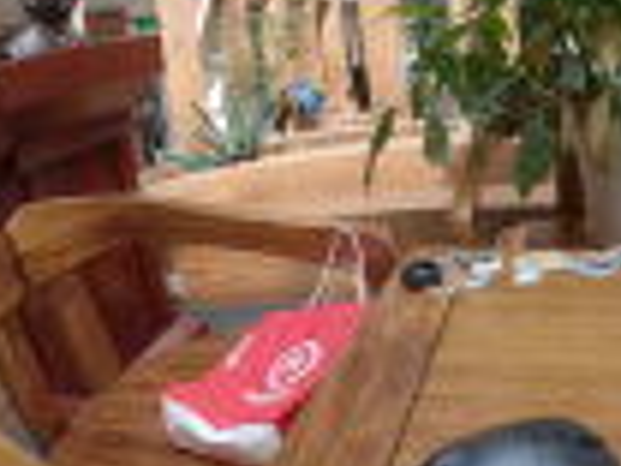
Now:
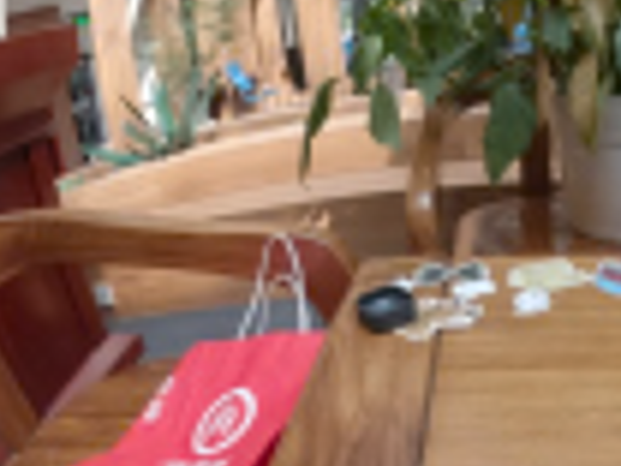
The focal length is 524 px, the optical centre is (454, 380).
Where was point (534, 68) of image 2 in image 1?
[558, 104]
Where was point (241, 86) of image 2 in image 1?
[306, 102]
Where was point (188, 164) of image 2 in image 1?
[257, 172]
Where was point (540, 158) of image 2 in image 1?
[573, 183]
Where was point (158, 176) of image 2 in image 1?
[228, 181]
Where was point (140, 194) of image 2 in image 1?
[211, 196]
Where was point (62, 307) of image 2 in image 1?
[137, 292]
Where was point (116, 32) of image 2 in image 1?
[185, 41]
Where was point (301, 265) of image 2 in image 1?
[363, 255]
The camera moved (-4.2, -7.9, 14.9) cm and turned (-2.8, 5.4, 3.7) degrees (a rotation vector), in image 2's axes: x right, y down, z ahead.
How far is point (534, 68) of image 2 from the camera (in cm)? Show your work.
Same point in image 1: (558, 104)
Lens distortion: too large to triangulate
Depth ≈ 67.2 cm
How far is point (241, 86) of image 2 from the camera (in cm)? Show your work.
Same point in image 1: (306, 102)
Lens distortion: too large to triangulate
Depth ≈ 543.6 cm
